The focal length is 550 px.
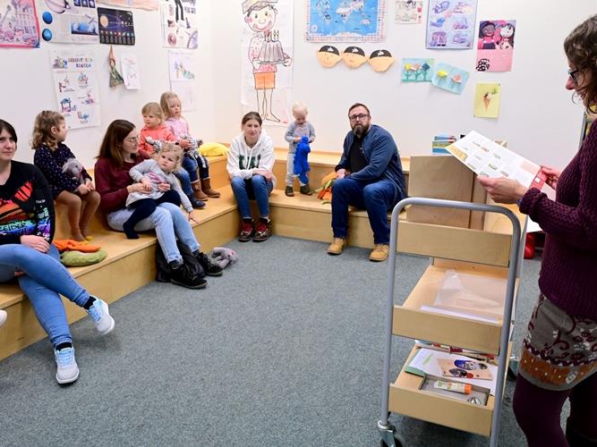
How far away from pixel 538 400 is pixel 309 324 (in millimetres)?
1563

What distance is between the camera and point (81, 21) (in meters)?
3.63

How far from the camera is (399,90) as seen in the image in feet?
14.6

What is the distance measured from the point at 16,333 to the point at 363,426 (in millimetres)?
1627

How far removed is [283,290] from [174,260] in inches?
26.0

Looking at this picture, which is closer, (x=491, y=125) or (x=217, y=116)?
(x=491, y=125)

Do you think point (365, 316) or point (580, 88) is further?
point (365, 316)

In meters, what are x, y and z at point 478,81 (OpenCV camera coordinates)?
(1.38, -1.09, 4.18)

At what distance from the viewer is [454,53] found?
420cm

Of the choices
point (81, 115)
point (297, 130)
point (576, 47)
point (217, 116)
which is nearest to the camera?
point (576, 47)

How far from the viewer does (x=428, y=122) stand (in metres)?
4.41

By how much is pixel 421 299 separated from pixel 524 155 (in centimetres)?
278

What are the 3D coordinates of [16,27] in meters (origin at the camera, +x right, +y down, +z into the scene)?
(-1.62, -1.13, 3.22)

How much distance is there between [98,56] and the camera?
380 cm

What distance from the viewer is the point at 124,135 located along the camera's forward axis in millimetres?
3351

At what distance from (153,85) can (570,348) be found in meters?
3.82

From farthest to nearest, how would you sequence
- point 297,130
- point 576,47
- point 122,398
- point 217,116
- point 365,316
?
point 217,116
point 297,130
point 365,316
point 122,398
point 576,47

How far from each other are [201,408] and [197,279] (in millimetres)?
1212

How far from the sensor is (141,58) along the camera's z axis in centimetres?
420

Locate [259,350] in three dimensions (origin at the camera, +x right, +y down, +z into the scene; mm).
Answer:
(-179, 583, 2527)

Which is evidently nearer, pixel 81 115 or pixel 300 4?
pixel 81 115

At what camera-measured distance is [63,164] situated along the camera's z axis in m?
3.11

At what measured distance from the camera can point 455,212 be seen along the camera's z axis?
6.12ft
